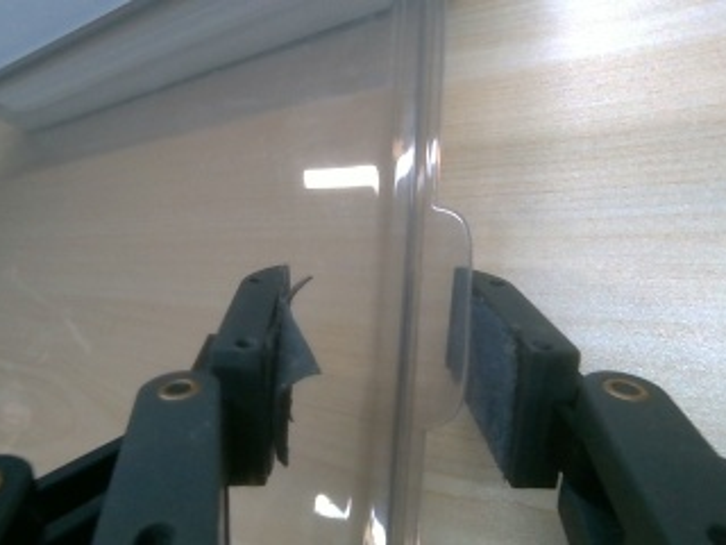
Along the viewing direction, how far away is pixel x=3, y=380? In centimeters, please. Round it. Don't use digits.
nineteen centimetres
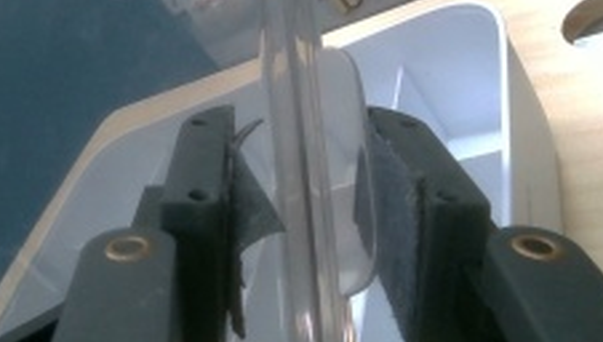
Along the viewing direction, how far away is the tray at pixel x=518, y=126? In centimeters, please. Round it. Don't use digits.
twenty-three centimetres
